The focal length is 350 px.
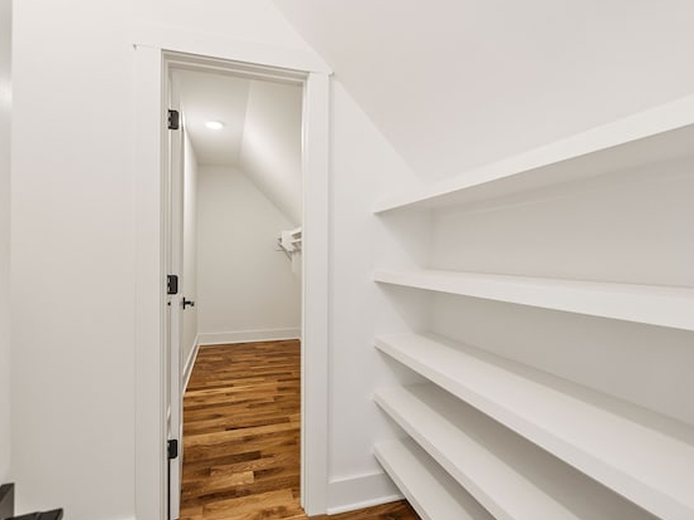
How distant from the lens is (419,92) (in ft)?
4.08

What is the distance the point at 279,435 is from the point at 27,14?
2212 millimetres

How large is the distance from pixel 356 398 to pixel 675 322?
120 cm

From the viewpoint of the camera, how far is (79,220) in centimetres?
119

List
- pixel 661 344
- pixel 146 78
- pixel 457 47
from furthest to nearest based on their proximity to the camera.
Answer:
pixel 146 78 → pixel 457 47 → pixel 661 344

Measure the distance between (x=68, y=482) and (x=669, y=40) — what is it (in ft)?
6.89

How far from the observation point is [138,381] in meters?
1.25

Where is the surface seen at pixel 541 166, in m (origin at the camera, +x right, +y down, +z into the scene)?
(0.43, -0.21, 0.80)

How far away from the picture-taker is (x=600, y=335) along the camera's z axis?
99 cm

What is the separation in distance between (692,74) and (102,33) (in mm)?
1692

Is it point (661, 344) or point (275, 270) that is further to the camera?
point (275, 270)

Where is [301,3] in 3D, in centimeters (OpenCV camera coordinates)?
(-18, -97, 131)

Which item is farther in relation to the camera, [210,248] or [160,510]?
[210,248]

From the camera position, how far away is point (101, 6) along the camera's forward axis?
3.95ft

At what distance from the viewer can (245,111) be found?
2671mm

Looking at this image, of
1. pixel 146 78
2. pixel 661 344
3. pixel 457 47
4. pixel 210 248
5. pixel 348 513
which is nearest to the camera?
pixel 661 344

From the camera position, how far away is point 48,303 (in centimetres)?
117

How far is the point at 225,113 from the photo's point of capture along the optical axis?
2.73 metres

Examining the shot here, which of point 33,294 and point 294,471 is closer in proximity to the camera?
point 33,294

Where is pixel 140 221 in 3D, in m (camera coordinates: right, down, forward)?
(-0.76, -0.14, 1.25)

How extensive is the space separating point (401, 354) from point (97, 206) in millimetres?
1244

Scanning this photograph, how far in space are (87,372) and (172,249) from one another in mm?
533

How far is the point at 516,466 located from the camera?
1.06m
